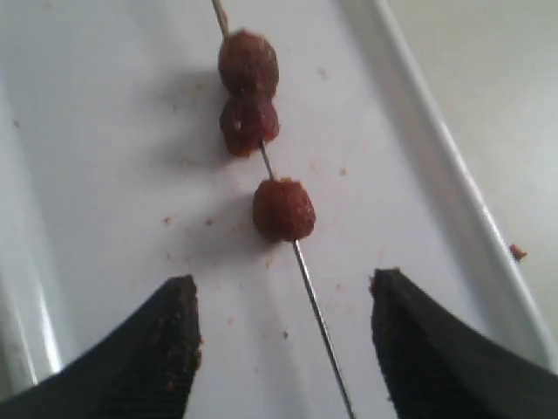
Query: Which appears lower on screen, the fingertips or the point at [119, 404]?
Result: In the 2D image, the point at [119, 404] appears lower than the fingertips.
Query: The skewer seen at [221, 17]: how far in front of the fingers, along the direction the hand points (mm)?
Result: Looks like 121 millimetres.
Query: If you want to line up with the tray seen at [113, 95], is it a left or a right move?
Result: left
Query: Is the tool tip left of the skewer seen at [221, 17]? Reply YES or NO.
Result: NO.
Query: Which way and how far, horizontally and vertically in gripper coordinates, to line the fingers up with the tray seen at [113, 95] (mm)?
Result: It's 71 millimetres left and 45 millimetres up.
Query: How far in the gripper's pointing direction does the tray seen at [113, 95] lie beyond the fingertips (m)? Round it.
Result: I'd say 0.09 metres.
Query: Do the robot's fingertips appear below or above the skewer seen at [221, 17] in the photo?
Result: The robot's fingertips appear below the skewer seen at [221, 17] in the photo.
